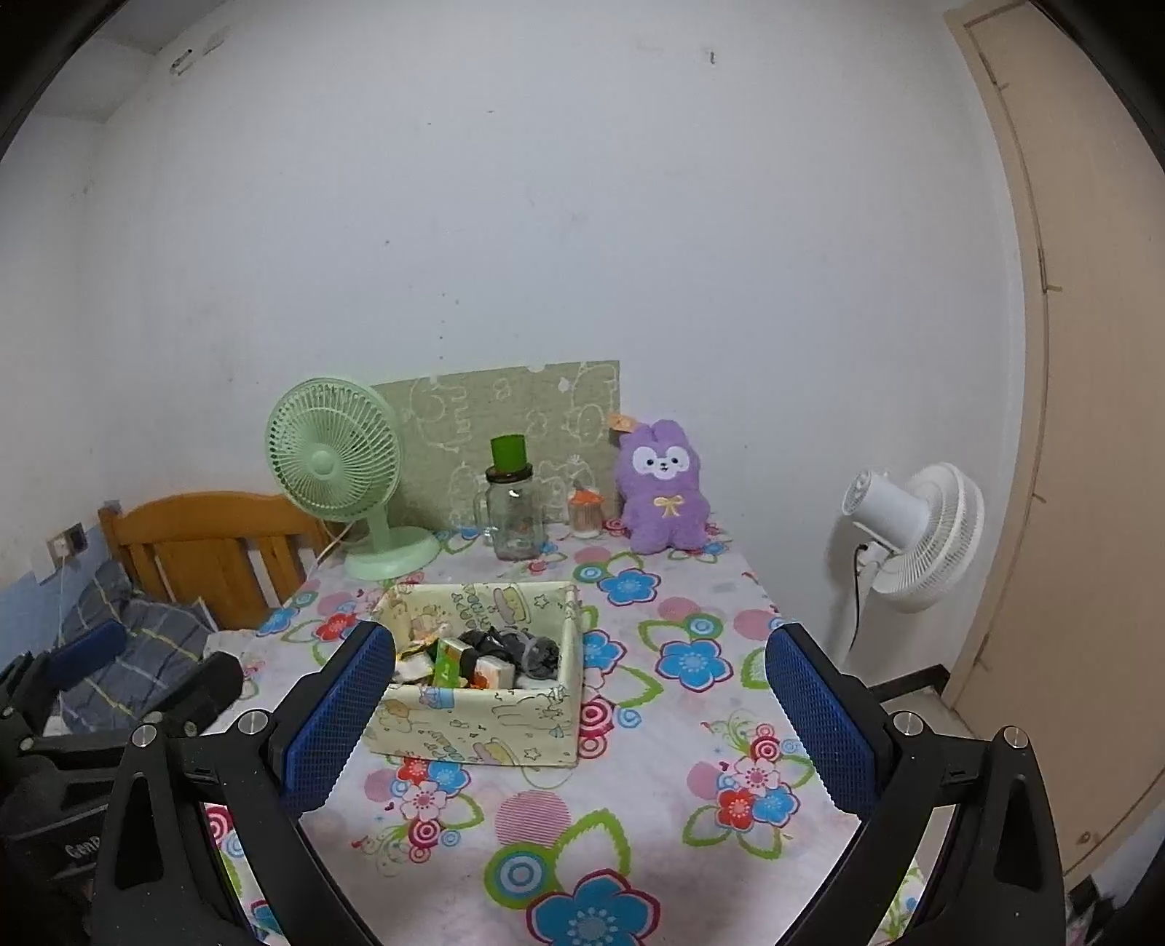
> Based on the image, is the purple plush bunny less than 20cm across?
Yes
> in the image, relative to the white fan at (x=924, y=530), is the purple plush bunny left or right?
Left
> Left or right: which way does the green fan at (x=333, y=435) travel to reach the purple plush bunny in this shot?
Right
